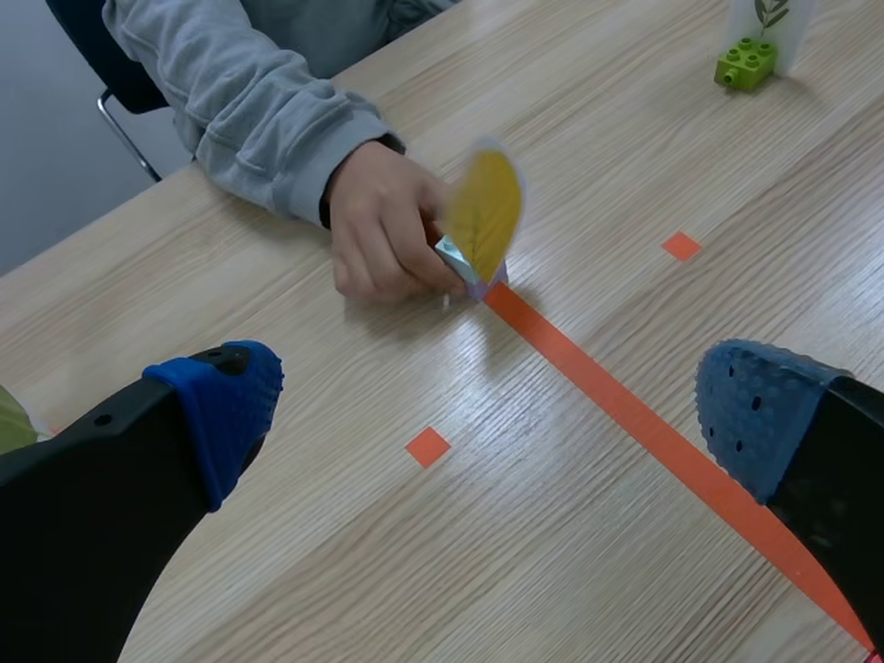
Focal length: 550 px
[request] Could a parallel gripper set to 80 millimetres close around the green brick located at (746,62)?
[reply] Yes
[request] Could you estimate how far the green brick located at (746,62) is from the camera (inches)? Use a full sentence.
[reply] The green brick located at (746,62) appears at a camera distance of 16 inches.
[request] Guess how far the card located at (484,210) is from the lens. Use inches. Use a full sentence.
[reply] Relative to the camera, the card located at (484,210) sits at a depth of 12 inches.
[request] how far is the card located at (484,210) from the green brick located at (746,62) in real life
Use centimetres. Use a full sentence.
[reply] The segment joining the green brick located at (746,62) and the card located at (484,210) has a length of 26 centimetres.
